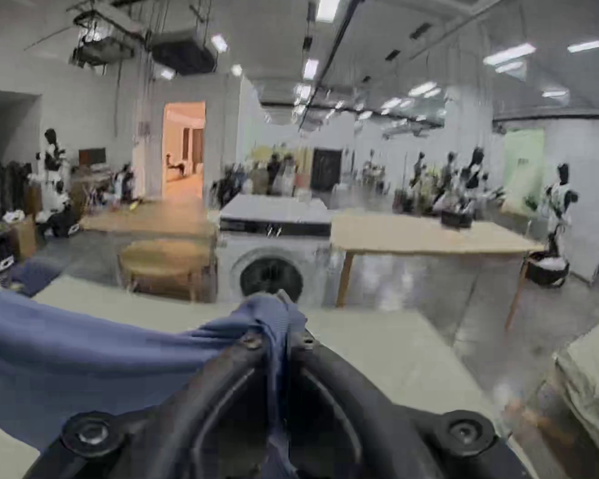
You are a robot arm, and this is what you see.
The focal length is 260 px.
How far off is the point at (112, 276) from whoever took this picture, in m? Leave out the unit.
2.041

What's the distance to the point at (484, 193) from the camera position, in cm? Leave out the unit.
332.9

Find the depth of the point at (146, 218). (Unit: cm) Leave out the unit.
148.6

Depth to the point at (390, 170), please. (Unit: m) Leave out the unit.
7.397

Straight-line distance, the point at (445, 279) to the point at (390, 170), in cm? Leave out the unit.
542.7

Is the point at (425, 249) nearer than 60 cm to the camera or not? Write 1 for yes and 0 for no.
0

